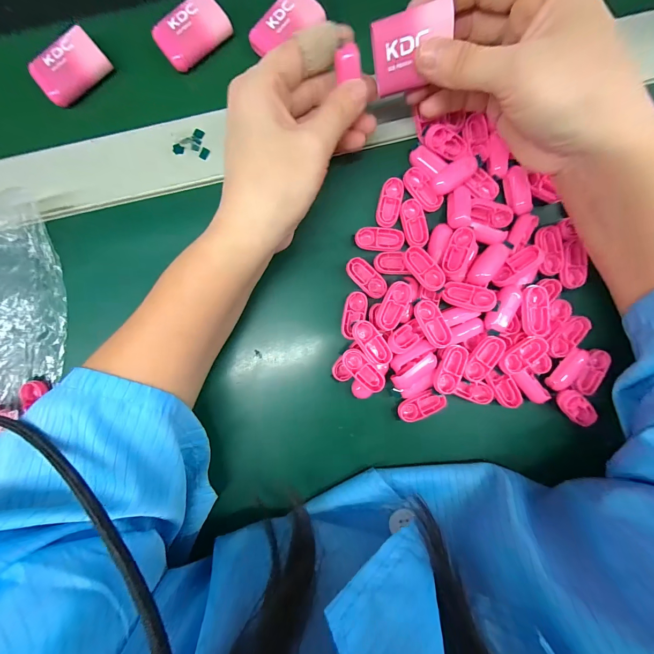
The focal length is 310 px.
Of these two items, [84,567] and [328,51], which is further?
[328,51]

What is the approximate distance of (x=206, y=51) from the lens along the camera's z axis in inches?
9.13

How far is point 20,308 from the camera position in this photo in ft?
0.74

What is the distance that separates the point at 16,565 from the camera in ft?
0.42

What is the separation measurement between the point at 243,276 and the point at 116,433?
10.4cm

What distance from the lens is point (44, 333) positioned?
22.9 cm

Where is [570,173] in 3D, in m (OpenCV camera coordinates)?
(0.136, -0.086, 0.175)

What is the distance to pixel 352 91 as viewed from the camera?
17.7 centimetres

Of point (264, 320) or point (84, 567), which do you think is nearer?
point (84, 567)

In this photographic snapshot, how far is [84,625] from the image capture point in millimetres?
124

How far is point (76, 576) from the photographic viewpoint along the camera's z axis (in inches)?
5.28

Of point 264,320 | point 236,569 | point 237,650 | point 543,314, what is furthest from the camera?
point 264,320

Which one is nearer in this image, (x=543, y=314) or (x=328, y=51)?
(x=328, y=51)

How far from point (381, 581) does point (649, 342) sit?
0.675ft

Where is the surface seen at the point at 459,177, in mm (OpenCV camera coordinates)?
(89, -101, 210)

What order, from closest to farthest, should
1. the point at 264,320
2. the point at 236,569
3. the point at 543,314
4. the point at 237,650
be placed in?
the point at 237,650, the point at 236,569, the point at 543,314, the point at 264,320

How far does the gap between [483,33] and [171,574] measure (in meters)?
0.35

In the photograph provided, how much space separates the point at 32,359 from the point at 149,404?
0.14 meters

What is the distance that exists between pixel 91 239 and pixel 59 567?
22.8 centimetres

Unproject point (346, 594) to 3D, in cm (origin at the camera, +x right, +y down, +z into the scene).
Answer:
(0.9, 12.9, 15.1)

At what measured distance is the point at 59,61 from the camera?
22.2 cm

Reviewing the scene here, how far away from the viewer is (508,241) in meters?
0.22

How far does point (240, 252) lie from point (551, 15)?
18.7 cm
